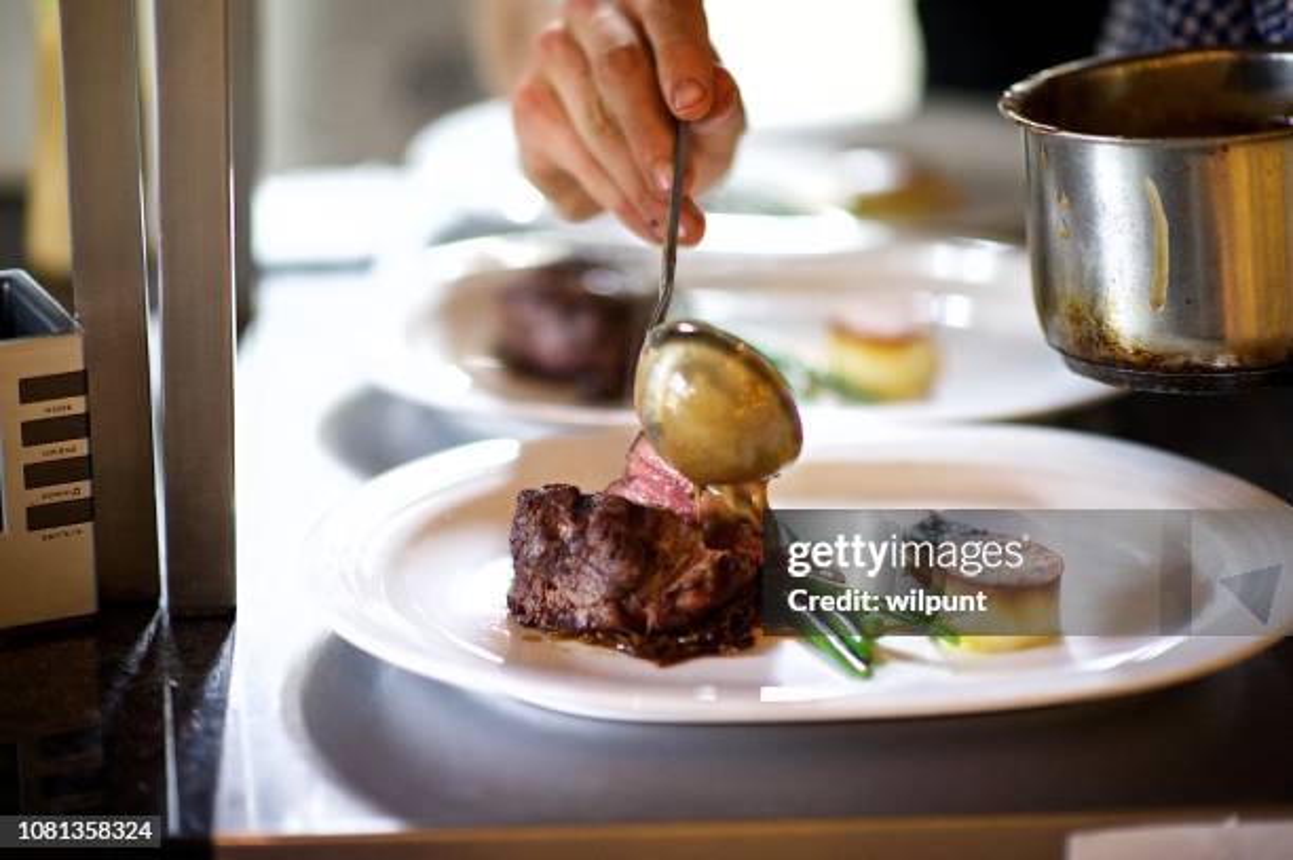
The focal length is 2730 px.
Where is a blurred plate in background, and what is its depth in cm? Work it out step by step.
Location: (748, 305)
Edge pixels: (375, 324), (1110, 394)
Size in pixels = sqrt((1110 - 375)^2 + (394 - 324)^2) = 738 px
Physical size: about 32.9 cm
Depth = focal length * physical size / size in pixels = 2730 * 32.9 / 738 = 121.7 cm
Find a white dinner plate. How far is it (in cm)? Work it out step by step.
Location: (457, 580)
Edge pixels: (313, 588), (1268, 563)
Size in pixels = sqrt((1268 - 313)^2 + (588 - 563)^2) = 955 px
Physical size: about 30.4 cm
Depth = focal length * physical size / size in pixels = 2730 * 30.4 / 955 = 86.9 cm
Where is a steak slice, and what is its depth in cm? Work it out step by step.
Location: (632, 575)
Edge pixels: (512, 546), (757, 605)
Size in pixels = sqrt((757 - 512)^2 + (605 - 546)^2) = 252 px
Physical size: about 7.7 cm
Depth = focal length * physical size / size in pixels = 2730 * 7.7 / 252 = 83.4 cm
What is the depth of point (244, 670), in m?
0.837
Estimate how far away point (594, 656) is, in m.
0.827
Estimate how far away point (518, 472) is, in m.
0.960
